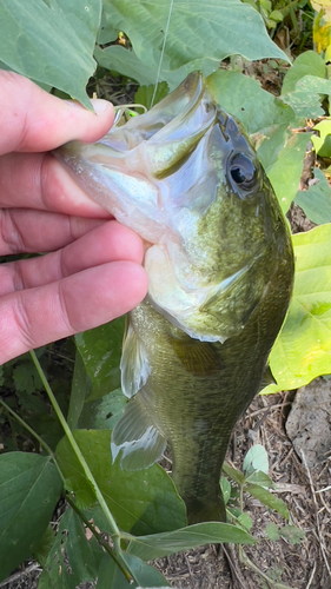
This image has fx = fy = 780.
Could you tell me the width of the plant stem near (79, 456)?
0.1 inches

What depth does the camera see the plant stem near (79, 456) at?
17.0 inches

